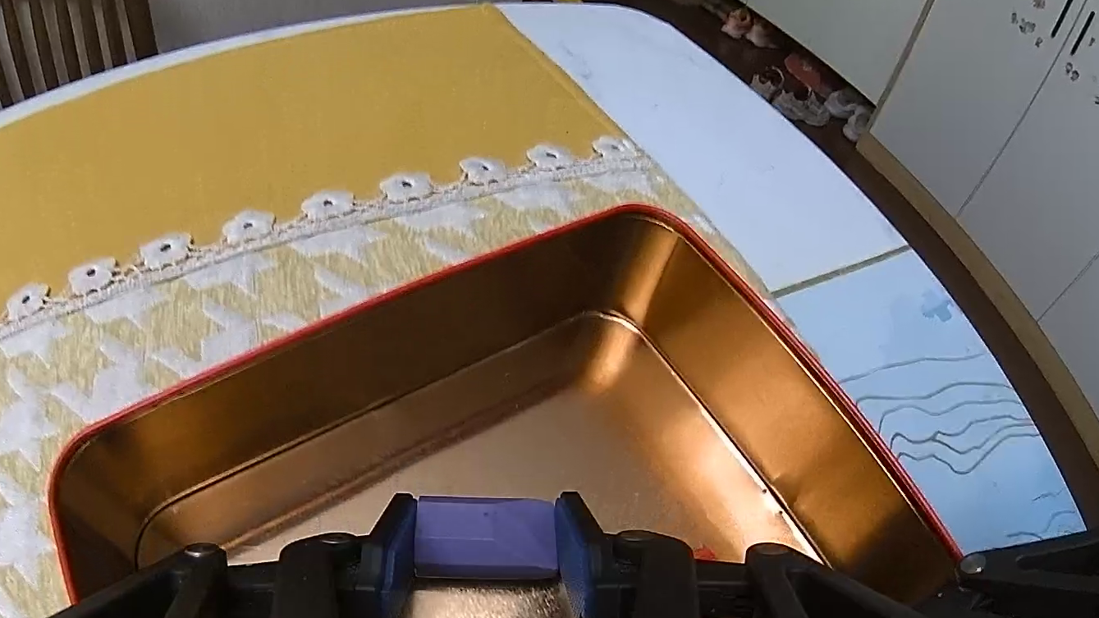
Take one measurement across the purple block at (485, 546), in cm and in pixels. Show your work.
Physical span ≈ 2.0 cm
Endpoints: (485, 579), (487, 498)
Apparent span = √((487 − 485)² + (579 − 498)²) = 81 px
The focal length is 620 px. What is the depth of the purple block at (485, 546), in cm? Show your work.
Depth = focal length × physical span ÷ apparent span = 620 × 2.0 ÷ 81 = 15.3 cm
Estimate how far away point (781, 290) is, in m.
0.25
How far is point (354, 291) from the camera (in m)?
0.23
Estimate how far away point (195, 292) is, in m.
0.22
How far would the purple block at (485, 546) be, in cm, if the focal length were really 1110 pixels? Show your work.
Depth = focal length × physical span ÷ apparent span = 1110 × 2.0 ÷ 81 = 27.4 cm
